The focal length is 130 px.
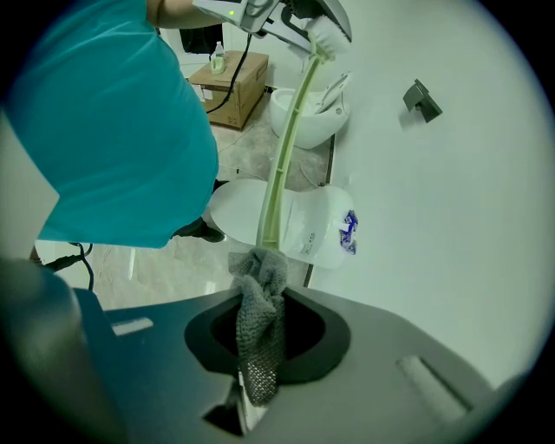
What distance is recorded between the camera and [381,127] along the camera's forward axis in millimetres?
588

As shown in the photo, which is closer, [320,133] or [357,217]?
[357,217]

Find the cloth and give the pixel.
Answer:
(261,296)

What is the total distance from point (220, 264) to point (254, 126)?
1.386 m

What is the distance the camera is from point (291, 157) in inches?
48.59

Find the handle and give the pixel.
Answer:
(282, 157)

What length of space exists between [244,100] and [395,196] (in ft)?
4.250

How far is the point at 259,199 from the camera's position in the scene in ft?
2.246

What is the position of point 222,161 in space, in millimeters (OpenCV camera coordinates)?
(-506, -543, 1139)

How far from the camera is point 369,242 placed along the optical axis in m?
0.571

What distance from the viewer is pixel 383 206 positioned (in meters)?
0.534

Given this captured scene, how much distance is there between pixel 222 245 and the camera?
1.040 meters

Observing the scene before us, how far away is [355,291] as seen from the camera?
1.804ft

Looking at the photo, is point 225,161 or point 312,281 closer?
point 312,281

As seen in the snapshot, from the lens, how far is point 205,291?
0.982 meters

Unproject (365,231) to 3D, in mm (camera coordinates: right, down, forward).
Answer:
(484, 67, 622)

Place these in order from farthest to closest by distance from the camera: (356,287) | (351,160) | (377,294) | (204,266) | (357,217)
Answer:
(204,266), (351,160), (357,217), (356,287), (377,294)

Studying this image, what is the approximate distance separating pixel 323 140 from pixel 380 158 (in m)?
0.612

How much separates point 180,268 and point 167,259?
0.152m
